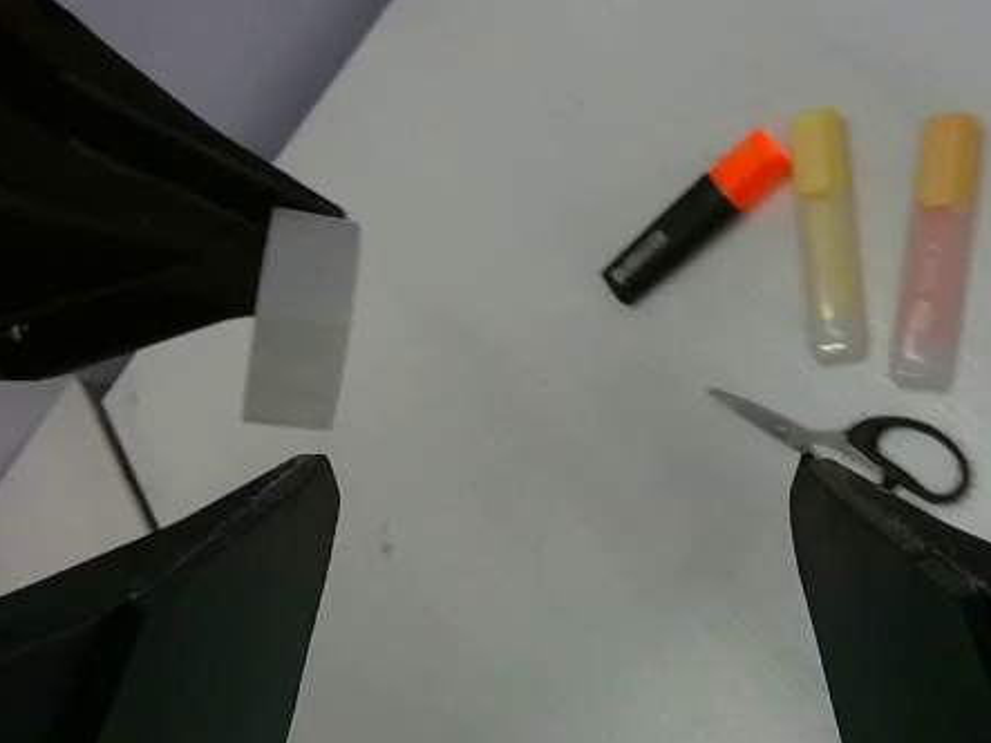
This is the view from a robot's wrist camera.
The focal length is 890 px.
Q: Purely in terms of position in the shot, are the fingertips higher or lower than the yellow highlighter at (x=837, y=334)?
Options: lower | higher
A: lower
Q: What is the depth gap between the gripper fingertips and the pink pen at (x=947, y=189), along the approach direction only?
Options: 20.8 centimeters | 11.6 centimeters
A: 20.8 centimeters
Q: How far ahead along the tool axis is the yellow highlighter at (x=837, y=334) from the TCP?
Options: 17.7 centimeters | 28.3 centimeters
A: 17.7 centimeters
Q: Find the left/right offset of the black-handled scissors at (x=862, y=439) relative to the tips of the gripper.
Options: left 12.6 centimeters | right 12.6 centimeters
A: right 12.6 centimeters
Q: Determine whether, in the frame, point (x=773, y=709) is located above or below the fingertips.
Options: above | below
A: below
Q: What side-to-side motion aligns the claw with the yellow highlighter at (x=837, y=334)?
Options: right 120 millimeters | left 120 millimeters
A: right 120 millimeters
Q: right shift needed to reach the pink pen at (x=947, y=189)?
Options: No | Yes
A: Yes
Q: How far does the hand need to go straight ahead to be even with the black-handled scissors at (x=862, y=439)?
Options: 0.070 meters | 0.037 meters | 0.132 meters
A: 0.132 meters
